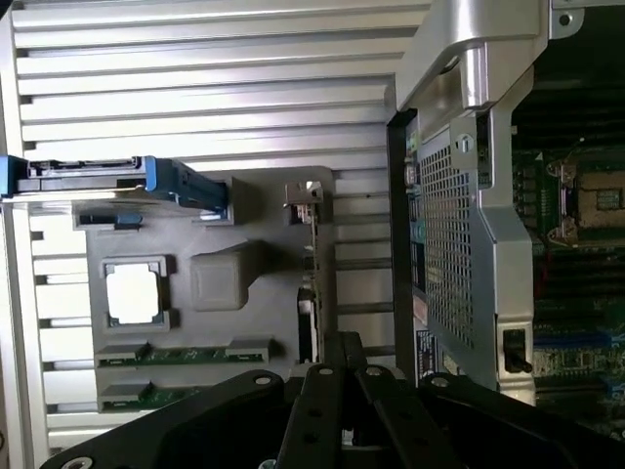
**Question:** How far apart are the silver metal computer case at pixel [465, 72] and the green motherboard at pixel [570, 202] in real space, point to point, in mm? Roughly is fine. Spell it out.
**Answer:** Two hundred four millimetres

